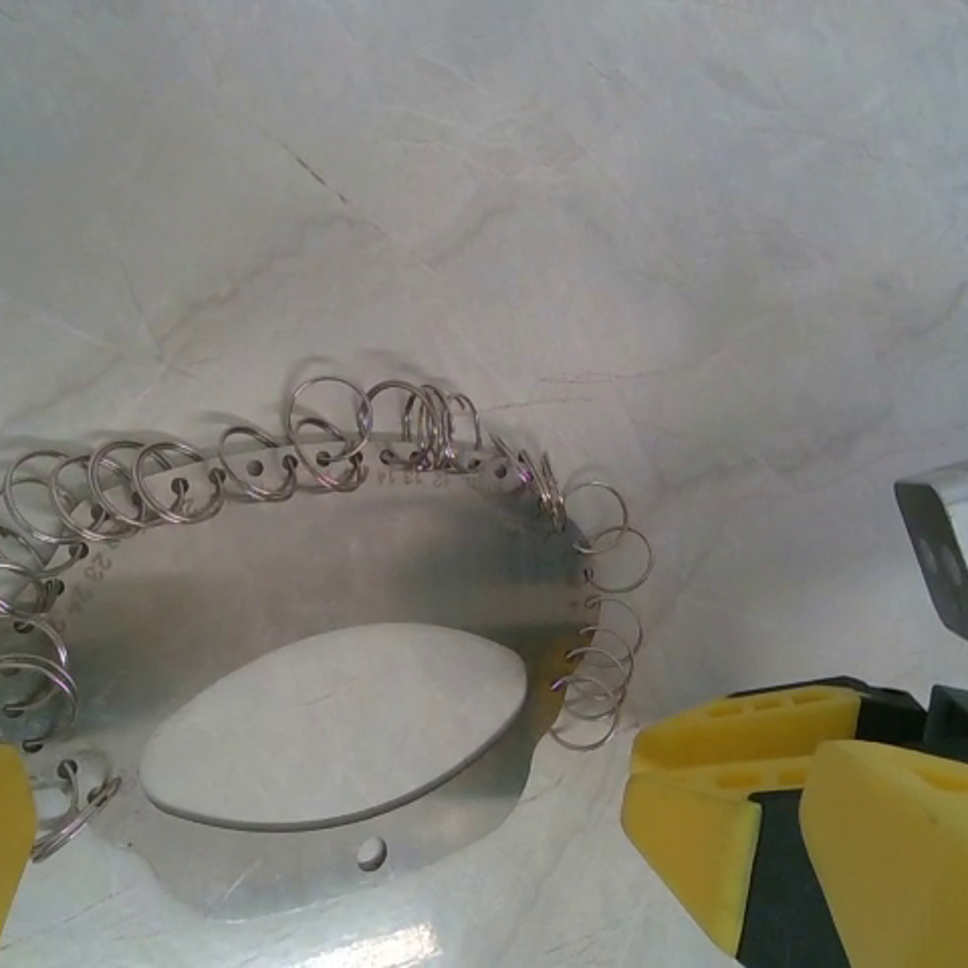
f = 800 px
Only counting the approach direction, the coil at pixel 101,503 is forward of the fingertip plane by 4 inches.
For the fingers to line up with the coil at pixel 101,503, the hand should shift 3 inches left.
